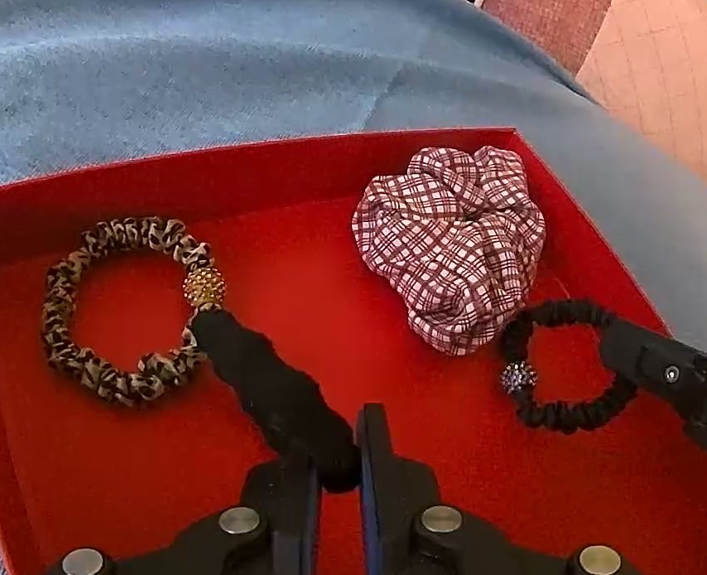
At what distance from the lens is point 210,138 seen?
0.207 meters

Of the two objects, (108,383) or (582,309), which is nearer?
(108,383)

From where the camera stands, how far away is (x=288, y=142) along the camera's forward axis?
0.547ft

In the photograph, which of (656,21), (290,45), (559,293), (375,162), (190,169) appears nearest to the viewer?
(190,169)

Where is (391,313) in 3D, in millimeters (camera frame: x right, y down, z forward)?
(13, 9, 181)

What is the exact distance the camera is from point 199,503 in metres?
0.124

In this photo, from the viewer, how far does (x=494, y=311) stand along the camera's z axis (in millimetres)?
164

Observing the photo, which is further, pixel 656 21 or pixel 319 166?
pixel 656 21

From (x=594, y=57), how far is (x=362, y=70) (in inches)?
11.11

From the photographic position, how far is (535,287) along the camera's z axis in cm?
22.1

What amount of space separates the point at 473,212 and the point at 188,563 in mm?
155

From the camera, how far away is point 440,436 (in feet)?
0.528

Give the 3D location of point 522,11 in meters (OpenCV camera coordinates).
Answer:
(0.162, -0.261, 0.414)

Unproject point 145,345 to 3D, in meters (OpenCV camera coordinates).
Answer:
(-0.061, 0.017, 0.141)

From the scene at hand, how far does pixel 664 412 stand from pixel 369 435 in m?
0.162

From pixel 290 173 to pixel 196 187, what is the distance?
0.036 m

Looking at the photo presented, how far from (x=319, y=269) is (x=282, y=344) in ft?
0.111

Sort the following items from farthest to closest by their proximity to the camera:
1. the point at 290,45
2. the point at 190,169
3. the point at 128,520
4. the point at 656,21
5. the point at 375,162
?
1. the point at 656,21
2. the point at 290,45
3. the point at 375,162
4. the point at 190,169
5. the point at 128,520

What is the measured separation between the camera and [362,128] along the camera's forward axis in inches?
9.75

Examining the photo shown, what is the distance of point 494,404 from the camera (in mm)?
175

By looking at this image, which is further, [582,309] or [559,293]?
[559,293]

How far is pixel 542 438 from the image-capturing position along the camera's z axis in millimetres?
174

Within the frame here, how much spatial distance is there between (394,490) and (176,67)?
0.667 feet
